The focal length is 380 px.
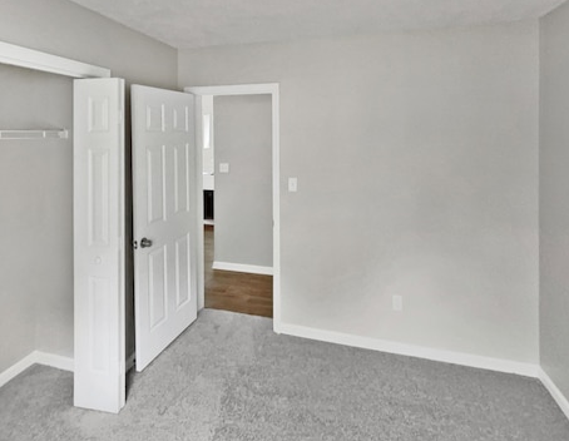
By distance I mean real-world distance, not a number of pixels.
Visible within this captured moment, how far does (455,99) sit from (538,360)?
1.91 metres

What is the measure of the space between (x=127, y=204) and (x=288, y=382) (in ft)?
5.53

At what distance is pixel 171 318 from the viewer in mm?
3046

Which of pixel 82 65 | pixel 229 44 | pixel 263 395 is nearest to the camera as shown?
pixel 82 65

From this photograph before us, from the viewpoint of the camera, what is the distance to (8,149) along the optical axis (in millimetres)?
2431

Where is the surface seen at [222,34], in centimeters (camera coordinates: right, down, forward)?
(-48, -142, 274)

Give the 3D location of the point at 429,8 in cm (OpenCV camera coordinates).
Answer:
(88, -130, 223)

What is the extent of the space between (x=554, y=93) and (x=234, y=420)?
276 centimetres

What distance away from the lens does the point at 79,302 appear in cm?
230

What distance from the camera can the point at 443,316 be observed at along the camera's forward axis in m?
2.93

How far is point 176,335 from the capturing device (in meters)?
3.15

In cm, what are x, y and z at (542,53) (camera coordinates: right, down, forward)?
(169, -111, 246)

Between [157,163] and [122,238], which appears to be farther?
[157,163]

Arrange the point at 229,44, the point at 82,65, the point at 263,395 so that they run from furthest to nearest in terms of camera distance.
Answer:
1. the point at 229,44
2. the point at 263,395
3. the point at 82,65

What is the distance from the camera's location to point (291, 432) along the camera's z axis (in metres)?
2.21

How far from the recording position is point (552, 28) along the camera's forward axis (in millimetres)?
2314

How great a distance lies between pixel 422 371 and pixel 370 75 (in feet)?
7.19

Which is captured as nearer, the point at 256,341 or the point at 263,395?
the point at 263,395

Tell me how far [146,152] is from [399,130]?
1.86 m

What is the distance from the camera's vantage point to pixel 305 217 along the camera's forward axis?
10.2ft

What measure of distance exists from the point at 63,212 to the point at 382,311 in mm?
2543

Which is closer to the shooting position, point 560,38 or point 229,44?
point 560,38

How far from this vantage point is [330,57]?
2.87 metres
